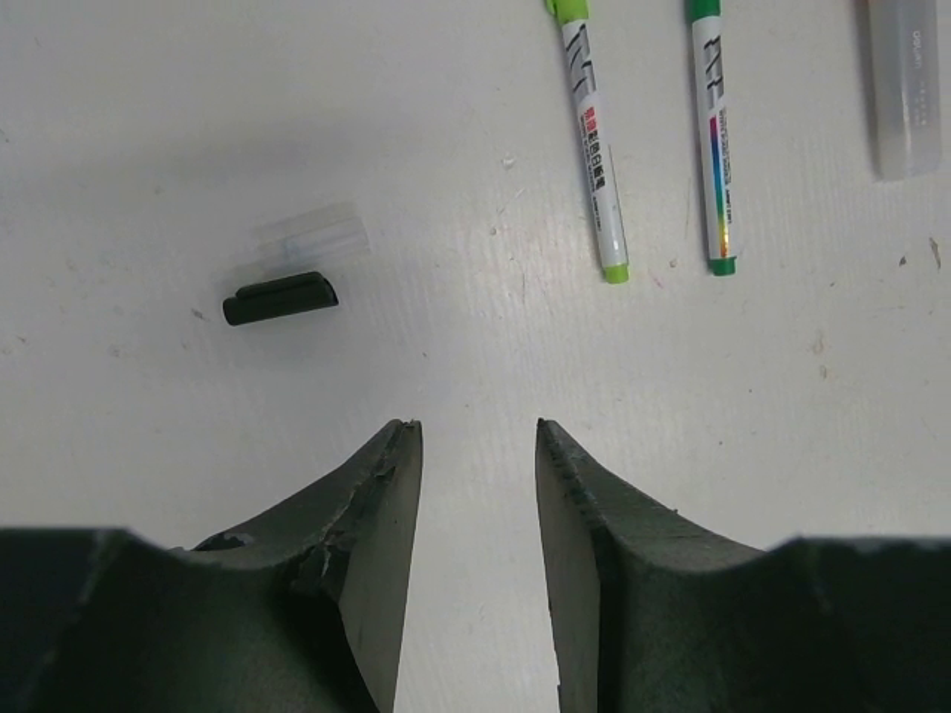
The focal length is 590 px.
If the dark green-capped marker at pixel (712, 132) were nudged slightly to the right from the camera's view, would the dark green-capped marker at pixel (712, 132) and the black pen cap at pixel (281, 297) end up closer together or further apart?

further apart

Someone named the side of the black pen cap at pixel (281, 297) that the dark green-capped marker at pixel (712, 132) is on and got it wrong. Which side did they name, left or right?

left

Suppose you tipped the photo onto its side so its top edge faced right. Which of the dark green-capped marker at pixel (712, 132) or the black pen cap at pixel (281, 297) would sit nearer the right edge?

the dark green-capped marker

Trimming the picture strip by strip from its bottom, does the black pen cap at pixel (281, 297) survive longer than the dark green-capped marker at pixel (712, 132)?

no

